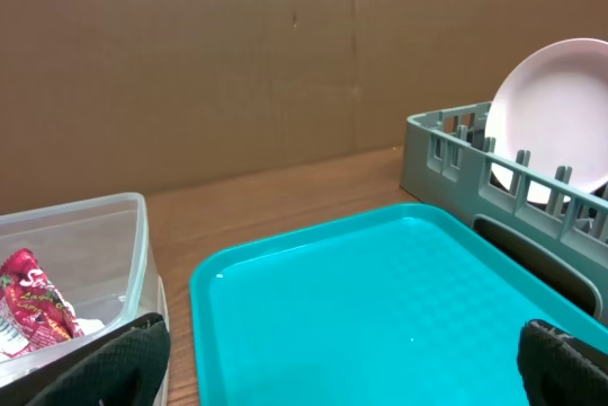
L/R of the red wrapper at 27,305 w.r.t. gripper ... Left
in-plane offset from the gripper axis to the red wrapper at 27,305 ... 21.4 cm left / 9.6 cm down
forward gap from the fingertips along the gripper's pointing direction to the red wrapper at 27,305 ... 11.7 cm
